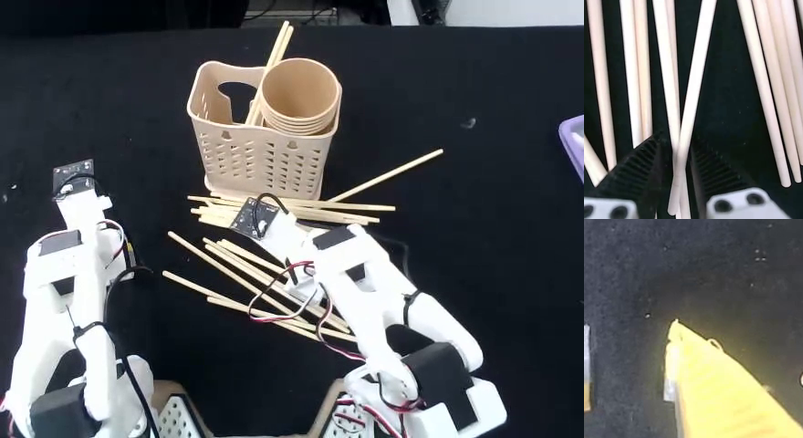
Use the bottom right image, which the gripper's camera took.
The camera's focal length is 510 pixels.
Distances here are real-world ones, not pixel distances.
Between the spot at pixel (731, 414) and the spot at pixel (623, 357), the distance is 1.8 in.
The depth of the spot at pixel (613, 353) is 5.4 in.
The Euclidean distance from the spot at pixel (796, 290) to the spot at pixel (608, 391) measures 2.3 in.
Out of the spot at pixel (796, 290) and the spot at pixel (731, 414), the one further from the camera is the spot at pixel (796, 290).
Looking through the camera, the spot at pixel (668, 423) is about 5.8 in away.
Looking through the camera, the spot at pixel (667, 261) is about 5.2 in away.
